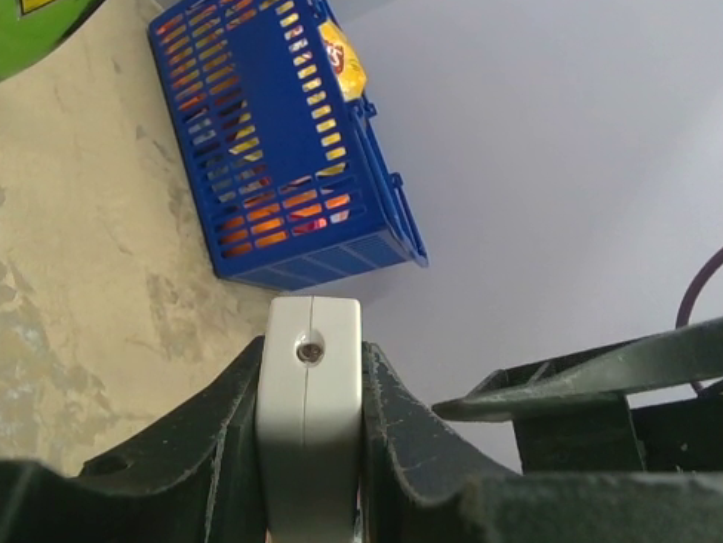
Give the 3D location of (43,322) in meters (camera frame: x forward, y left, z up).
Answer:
(0.351, 0.196, -0.032)

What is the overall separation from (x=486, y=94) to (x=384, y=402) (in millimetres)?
845

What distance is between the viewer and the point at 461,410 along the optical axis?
0.205 metres

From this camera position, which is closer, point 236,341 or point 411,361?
point 236,341

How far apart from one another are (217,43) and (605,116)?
54.3cm

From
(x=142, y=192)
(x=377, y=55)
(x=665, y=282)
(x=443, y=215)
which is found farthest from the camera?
(x=377, y=55)

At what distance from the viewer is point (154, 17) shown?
0.720m

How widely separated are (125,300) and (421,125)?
22.83 inches

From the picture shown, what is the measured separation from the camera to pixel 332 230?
0.586m

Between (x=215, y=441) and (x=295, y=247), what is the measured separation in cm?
52.2

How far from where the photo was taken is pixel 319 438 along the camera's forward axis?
0.108m

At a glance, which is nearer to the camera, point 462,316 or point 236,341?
point 236,341

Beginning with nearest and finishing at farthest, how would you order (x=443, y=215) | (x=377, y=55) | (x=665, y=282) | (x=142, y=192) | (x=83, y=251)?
(x=83, y=251) → (x=142, y=192) → (x=665, y=282) → (x=443, y=215) → (x=377, y=55)

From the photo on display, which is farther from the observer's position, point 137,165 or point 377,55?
point 377,55

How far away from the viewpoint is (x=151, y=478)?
0.065 meters

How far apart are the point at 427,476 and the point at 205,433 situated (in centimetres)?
3.5

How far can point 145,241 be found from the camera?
50.6 centimetres

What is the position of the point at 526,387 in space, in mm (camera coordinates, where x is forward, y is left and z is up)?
(210, -59, -42)

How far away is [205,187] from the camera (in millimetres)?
636

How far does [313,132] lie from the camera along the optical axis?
0.593 metres

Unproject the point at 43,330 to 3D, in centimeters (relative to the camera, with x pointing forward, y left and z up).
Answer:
(34.8, 19.5, -3.6)

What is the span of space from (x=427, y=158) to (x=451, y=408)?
71.2 cm

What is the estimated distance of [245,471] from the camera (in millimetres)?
94
